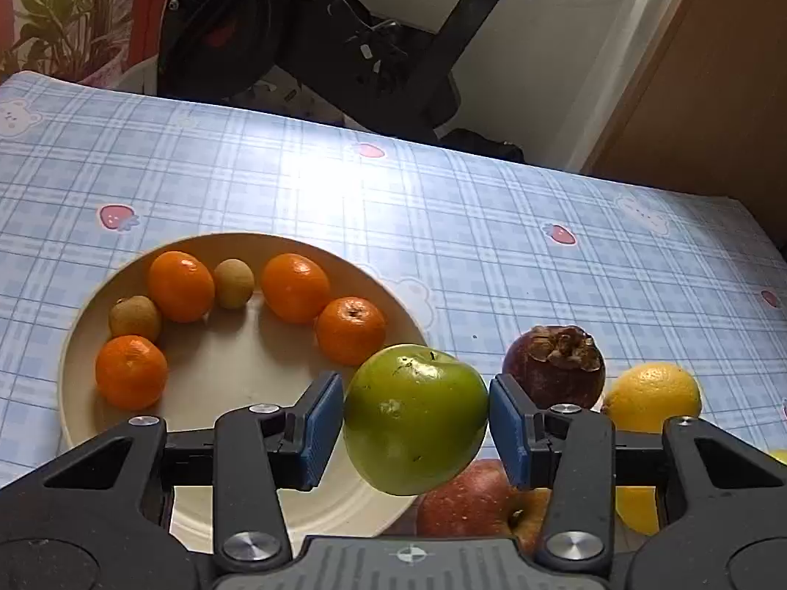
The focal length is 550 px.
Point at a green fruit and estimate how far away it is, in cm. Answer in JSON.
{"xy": [417, 407], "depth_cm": 13.5}
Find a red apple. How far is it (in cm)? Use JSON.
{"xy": [479, 503], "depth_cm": 20.6}
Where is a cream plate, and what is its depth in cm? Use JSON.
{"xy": [242, 358], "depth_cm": 28.1}
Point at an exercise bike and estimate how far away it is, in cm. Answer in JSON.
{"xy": [234, 20], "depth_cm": 104.9}
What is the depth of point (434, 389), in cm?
13.7
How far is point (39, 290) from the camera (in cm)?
26.9
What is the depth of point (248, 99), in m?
1.26
